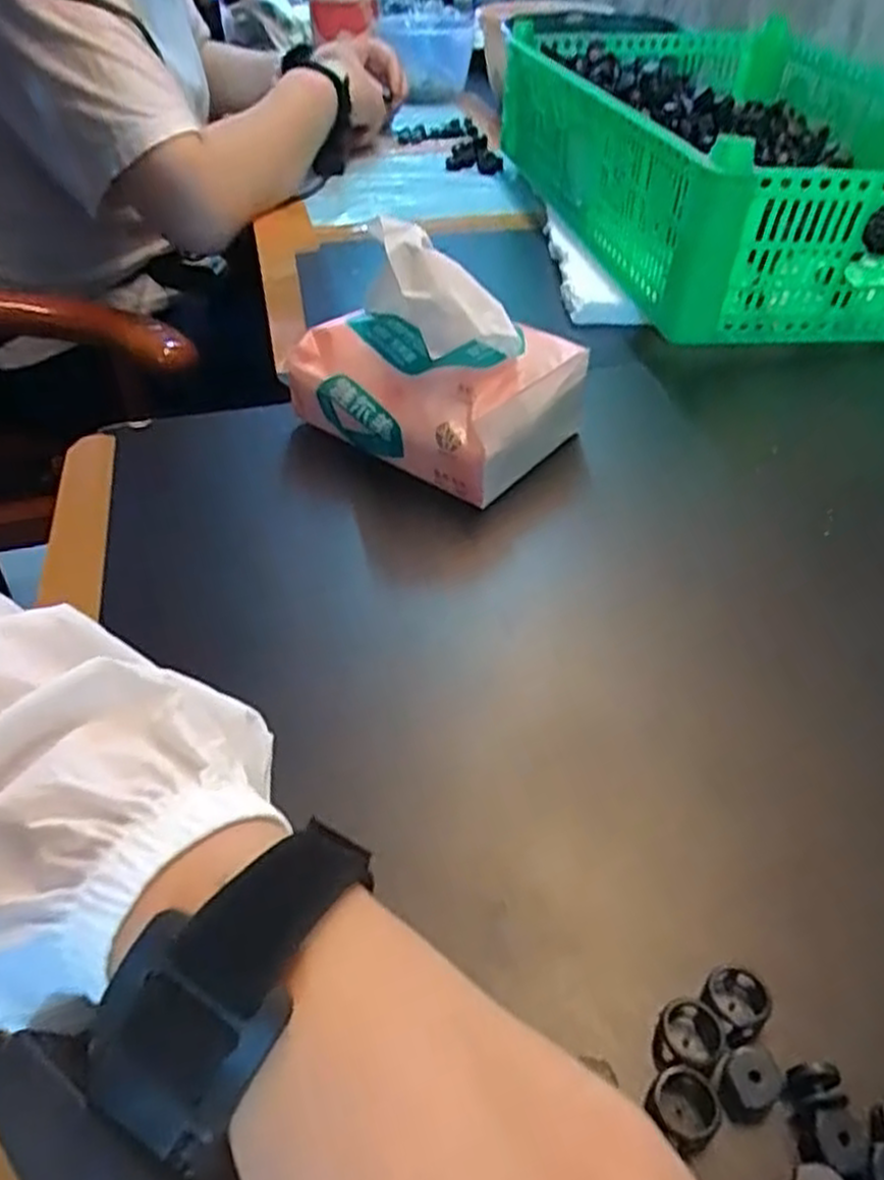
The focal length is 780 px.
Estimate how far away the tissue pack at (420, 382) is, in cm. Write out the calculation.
Endpoints: (309, 328), (532, 469)
Actual span ≈ 13.6 cm
Span in the image = √((532 − 309)² + (469 − 328)²) = 264 px
Depth = focal length × actual span / span in the image = 780 × 13.6 / 264 = 40.2 cm
